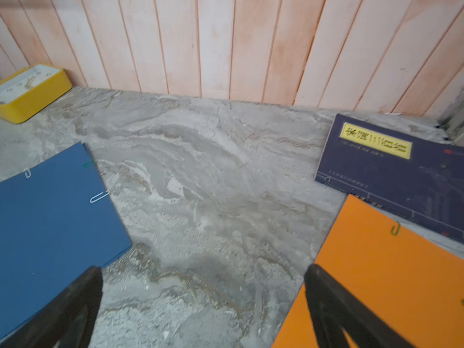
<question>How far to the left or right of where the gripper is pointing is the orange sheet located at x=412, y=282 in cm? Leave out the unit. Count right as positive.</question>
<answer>22.4</answer>
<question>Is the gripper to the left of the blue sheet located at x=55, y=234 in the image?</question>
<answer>Nope.</answer>
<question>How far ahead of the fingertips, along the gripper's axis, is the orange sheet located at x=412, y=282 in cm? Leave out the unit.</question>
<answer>8.7</answer>
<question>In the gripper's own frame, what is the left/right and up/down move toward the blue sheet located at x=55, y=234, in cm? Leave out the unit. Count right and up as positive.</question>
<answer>[-20.6, -12.7]</answer>
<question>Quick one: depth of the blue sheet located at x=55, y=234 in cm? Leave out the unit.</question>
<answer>28.6</answer>
